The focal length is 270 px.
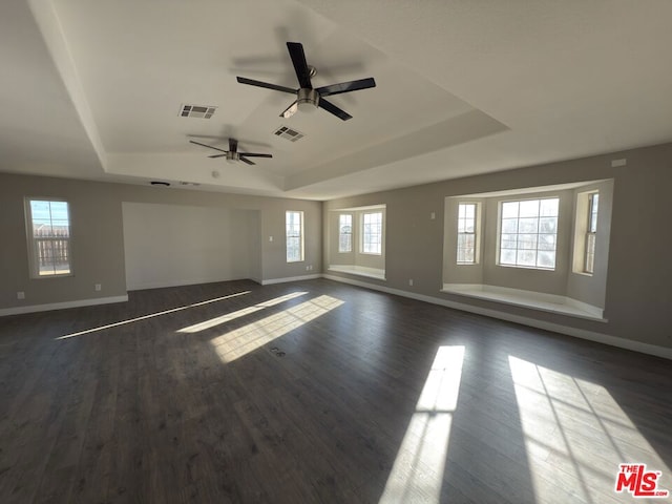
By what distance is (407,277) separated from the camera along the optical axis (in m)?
6.25

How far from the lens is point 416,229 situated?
6012 millimetres

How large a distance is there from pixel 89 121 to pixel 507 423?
5223 mm

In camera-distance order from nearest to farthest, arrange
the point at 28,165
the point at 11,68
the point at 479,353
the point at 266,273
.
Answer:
the point at 11,68 < the point at 479,353 < the point at 28,165 < the point at 266,273

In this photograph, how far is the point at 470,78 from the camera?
1902 mm

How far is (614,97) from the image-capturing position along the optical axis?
212 centimetres

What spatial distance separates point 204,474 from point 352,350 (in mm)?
2066

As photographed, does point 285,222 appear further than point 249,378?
Yes

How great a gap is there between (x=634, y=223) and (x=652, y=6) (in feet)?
10.5

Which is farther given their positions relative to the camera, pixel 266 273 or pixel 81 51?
pixel 266 273

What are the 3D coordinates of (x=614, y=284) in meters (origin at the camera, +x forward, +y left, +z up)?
(3.54, -3.71, -0.43)

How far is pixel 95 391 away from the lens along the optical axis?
2.57 metres

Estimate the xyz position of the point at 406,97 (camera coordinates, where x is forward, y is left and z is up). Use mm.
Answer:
(3033, -807, 1764)

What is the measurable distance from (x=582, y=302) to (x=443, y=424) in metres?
3.97

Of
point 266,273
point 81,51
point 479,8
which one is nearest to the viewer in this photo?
point 479,8

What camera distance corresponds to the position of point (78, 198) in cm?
526

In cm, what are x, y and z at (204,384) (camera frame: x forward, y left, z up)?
(268, 132, -133)

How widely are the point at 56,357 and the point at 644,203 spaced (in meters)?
7.47

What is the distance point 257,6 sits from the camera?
1.96 meters

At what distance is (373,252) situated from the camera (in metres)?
8.69

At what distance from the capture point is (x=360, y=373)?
289 cm

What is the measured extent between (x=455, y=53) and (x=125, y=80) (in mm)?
3048

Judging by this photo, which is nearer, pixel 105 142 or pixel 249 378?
pixel 249 378
